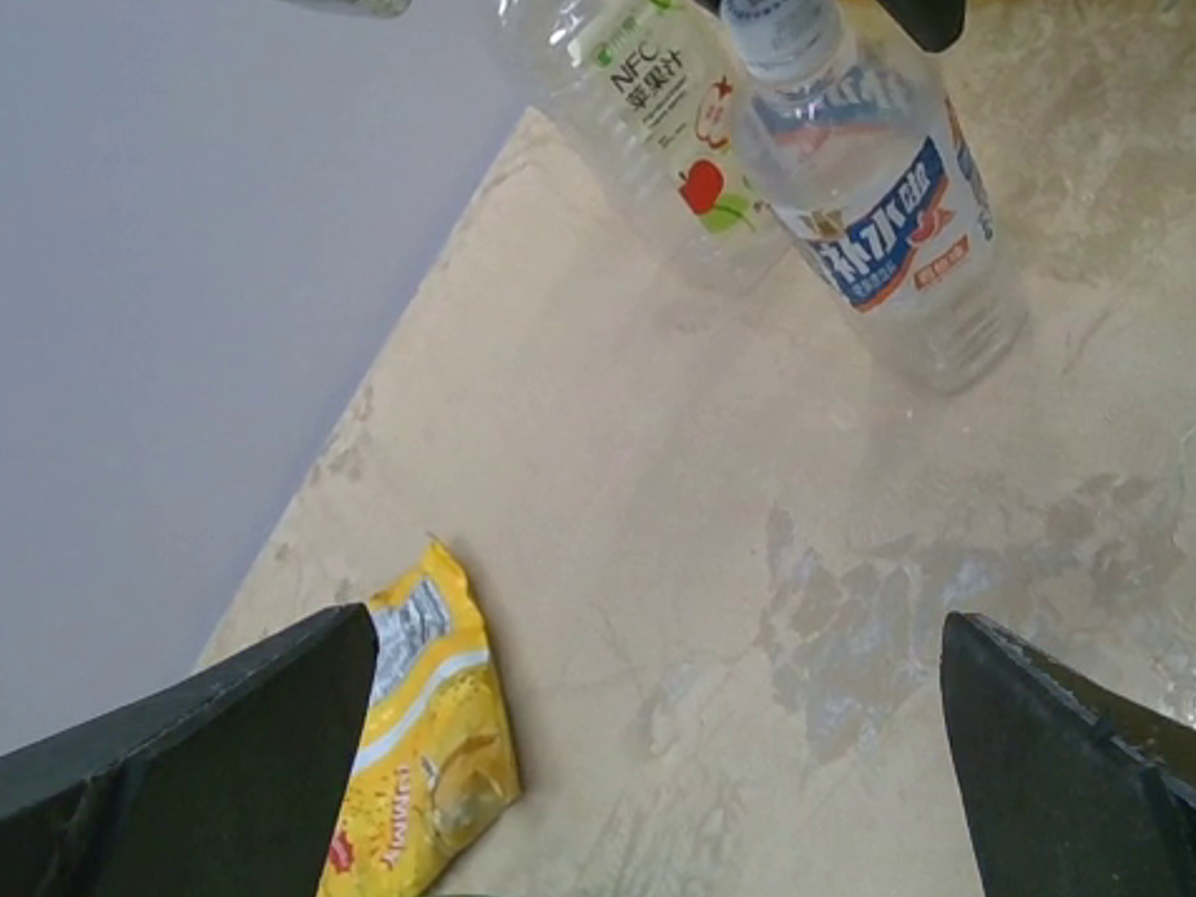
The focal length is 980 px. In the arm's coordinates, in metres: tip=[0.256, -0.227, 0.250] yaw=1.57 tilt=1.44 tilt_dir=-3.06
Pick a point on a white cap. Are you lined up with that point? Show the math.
White cap: pixel (782, 18)
Spot straight below the gripper: (1068, 879)
Offset right in the image ≈ 0.014 m, ignoring height (the point only appears left of the landing spot because of the viewpoint)
Offset up in the image ≈ 0.197 m
Image right, in the arm's axes = (cos(yaw), sin(yaw)) = (cos(1.57), sin(1.57)) = (0.001, 1.000)
Image up, in the arm's axes = (-sin(yaw), cos(yaw)) = (-1.000, 0.001)
Move = offset right × image right + offset up × image up = 0.014 × (0.001, 1.000) + 0.197 × (-1.000, 0.001) = (-0.197, 0.014) m
Goal = tip + move = (0.256, -0.227) + (-0.197, 0.014) = (0.059, -0.213) m
Length of the move = √((-0.197)² + 0.014²) = 0.197 m
Lined up (within 0.02 m)? 0.197 ≥ 0.02, so no
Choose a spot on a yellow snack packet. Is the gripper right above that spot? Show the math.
Yellow snack packet: pixel (435, 767)
Spot straight below the gripper: (1068, 879)
Offset right in the image ≈ -0.258 m
Offset up in the image ≈ 0.069 m
Image right, in the arm's axes = (cos(yaw), sin(yaw)) = (cos(1.57), sin(1.57)) = (0.001, 1.000)
Image up, in the arm's axes = (-sin(yaw), cos(yaw)) = (-1.000, 0.001)
Move = offset right × image right + offset up × image up = -0.258 × (0.001, 1.000) + 0.069 × (-1.000, 0.001) = (-0.069, -0.258) m
Goal = tip + move = (0.256, -0.227) + (-0.069, -0.258) = (0.187, -0.485) m
Length of the move = √((-0.069)² + (-0.258)²) = 0.267 m
Lined up (within 0.02 m)? 0.267 ≥ 0.02, so no
